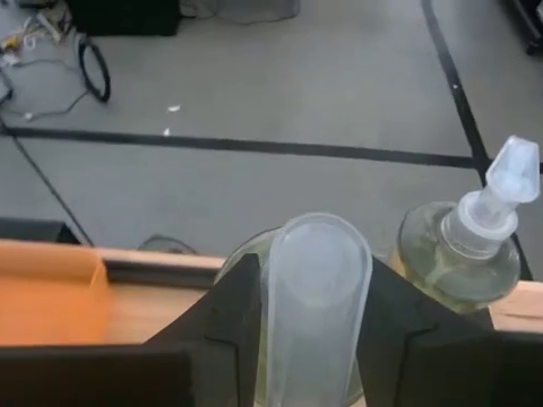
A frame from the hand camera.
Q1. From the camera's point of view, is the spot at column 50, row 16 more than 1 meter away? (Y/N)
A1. Y.

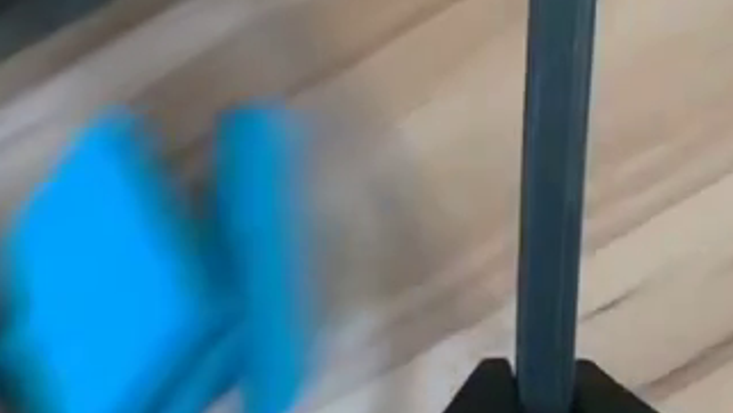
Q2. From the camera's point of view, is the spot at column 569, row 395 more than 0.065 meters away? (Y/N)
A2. Y.

